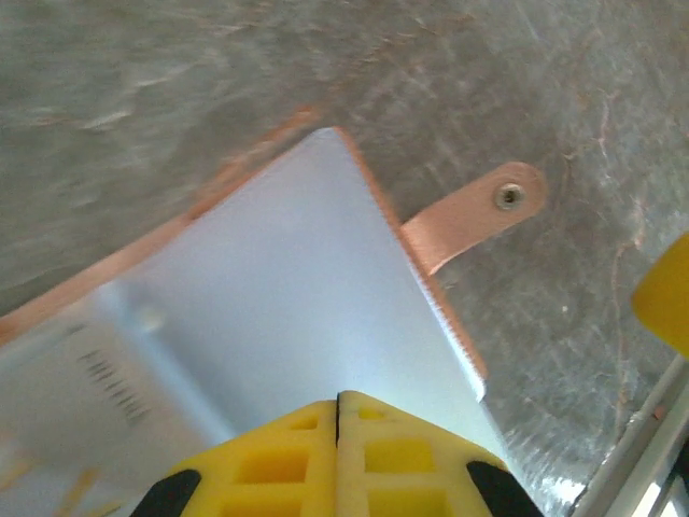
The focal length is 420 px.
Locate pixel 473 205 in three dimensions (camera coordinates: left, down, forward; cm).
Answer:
(-5.2, -2.1, 16.3)

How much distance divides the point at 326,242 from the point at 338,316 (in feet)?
0.073

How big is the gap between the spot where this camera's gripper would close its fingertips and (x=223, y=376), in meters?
0.033

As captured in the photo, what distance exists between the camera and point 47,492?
3.18 inches

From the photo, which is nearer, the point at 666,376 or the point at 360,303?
the point at 360,303

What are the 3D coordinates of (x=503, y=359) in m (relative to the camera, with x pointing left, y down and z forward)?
(-0.067, 0.041, 0.173)

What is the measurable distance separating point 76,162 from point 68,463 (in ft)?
0.217

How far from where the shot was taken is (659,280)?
65mm

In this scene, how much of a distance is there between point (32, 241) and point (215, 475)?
6.9 centimetres

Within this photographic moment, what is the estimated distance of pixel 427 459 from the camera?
69 mm

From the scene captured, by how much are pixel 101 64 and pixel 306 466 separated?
0.106 m

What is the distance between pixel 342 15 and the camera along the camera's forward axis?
152mm

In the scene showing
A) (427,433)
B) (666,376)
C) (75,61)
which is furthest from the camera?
(666,376)

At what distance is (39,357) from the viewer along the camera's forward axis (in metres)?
0.085

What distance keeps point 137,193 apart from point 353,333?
0.071 m

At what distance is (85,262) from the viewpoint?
9.8cm

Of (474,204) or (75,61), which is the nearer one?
(75,61)

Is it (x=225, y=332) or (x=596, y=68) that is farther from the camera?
(x=596, y=68)

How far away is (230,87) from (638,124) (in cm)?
28.9

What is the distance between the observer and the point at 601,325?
21.9 centimetres

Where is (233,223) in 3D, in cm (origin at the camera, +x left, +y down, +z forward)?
(2.9, -1.0, 11.7)

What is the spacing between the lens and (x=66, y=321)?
0.297ft

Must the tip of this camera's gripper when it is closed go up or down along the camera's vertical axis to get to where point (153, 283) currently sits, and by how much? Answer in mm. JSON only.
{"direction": "up", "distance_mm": 29}

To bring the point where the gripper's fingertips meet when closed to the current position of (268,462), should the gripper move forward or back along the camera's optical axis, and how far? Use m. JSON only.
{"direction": "back", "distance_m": 0.021}

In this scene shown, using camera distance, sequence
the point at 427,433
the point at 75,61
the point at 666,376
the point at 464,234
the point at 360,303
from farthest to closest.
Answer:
the point at 666,376 → the point at 464,234 → the point at 360,303 → the point at 75,61 → the point at 427,433

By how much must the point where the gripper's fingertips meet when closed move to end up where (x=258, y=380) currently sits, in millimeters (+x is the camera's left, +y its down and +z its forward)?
(22, -3, 17)

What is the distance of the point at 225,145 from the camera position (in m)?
0.121
